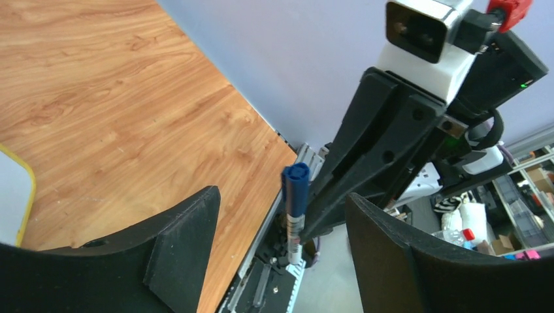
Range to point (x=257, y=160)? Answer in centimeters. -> 65.2 cm.
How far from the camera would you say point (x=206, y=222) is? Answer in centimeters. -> 12.3 cm.
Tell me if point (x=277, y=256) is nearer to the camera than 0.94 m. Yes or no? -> Yes.
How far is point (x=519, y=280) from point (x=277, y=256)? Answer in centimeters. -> 53.0 cm.
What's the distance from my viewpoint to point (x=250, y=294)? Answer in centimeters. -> 47.0 cm.
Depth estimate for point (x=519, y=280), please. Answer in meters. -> 0.042 m.
